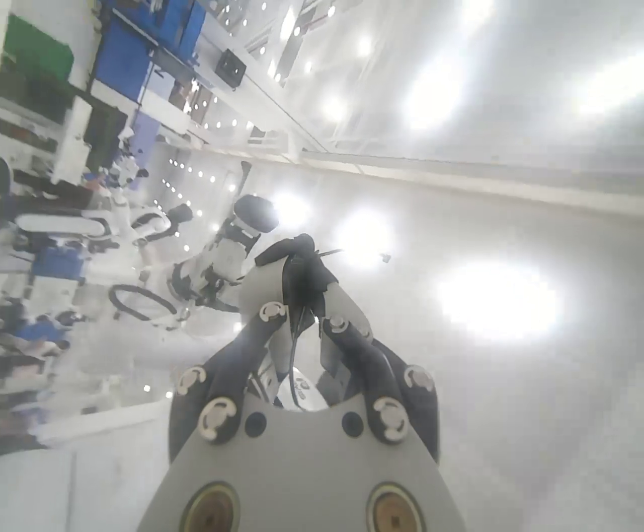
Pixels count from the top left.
Pixel <246, 97> sits deeper in the scene than pixel <542, 258>, by 1.06m.
The camera's distance to pixel <187, 73> comes out to 4.60m.
From pixel <542, 258> to pixel <252, 406> it is 5.77m.
Pixel <498, 430> and pixel <252, 406> differ in depth, and the closer of them is pixel <252, 406>.
Measured from the camera, pixel <381, 119> is 4.99m away.
